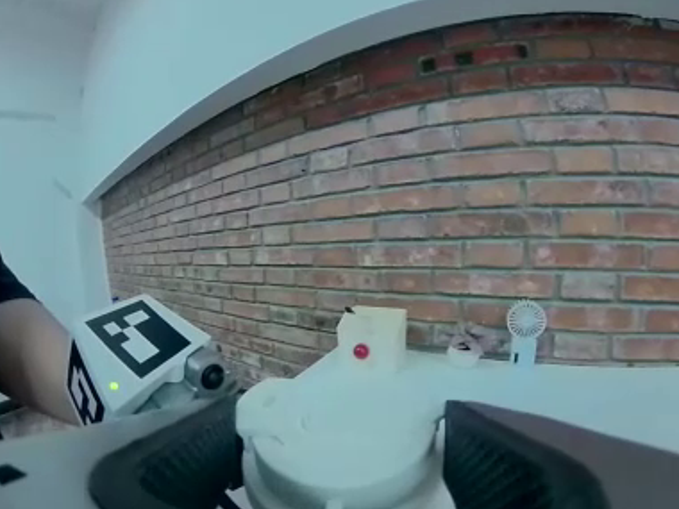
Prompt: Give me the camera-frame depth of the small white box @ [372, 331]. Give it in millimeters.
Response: 493 millimeters.

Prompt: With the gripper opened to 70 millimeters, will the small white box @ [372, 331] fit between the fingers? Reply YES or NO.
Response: NO.

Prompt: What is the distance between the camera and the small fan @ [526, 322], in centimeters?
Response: 42.4 centimeters.

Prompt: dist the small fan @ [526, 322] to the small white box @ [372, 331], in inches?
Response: 11.2 inches.

